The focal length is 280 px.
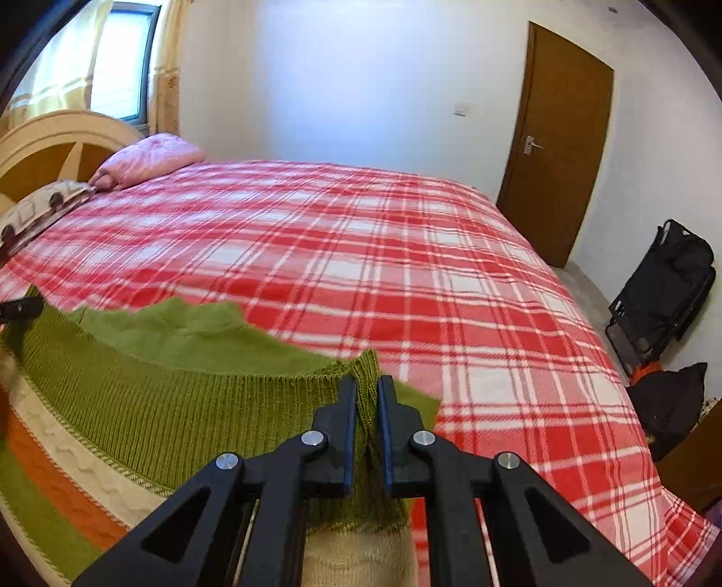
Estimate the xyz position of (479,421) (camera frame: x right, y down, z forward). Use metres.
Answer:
(0.090, 0.086, 0.191)

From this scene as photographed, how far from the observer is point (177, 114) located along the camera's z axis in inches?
47.19

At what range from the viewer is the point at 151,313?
0.230m

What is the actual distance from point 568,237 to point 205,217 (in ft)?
8.475

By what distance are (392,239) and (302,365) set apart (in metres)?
0.296

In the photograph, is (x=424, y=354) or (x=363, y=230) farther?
(x=363, y=230)

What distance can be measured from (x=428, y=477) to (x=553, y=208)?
2455mm

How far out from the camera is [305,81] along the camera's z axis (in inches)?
58.09

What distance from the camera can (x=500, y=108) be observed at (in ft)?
4.718

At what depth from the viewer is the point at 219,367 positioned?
19.7cm

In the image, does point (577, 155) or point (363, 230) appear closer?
point (363, 230)

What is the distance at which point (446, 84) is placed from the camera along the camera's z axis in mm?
1410

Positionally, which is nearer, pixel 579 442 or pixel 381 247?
pixel 579 442

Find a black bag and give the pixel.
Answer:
(664,289)

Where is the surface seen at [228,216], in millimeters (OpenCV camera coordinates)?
(-261, -181, 465)

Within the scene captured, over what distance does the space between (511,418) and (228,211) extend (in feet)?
1.907

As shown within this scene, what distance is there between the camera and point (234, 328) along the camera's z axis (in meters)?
0.227

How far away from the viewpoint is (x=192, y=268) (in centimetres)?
30.8
